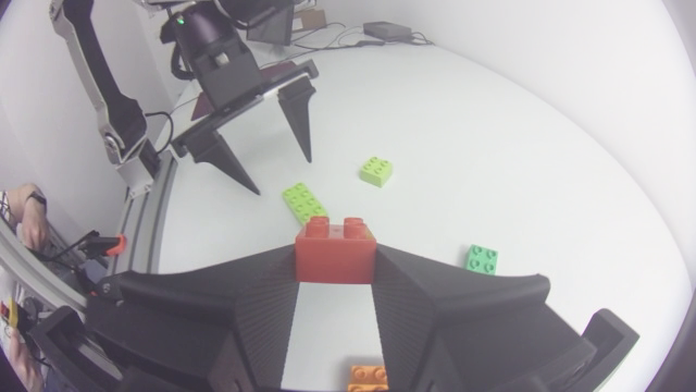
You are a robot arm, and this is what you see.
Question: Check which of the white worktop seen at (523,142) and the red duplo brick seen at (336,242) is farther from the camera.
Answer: the white worktop

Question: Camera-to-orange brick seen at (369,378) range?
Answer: 6 inches

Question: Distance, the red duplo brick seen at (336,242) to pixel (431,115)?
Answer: 16 inches

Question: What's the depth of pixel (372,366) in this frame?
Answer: 6 inches

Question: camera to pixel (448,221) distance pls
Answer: 10 inches

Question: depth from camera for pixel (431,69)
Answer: 24 inches

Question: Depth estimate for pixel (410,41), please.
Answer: 33 inches

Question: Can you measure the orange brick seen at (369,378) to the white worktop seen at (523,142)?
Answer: 17 inches

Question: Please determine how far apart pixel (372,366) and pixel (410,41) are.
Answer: 40 inches

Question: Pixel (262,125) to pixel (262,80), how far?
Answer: 13 inches

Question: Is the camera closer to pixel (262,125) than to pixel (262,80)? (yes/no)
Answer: no

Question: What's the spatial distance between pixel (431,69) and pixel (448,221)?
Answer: 20 inches

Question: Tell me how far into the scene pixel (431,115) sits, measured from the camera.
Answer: 17 inches

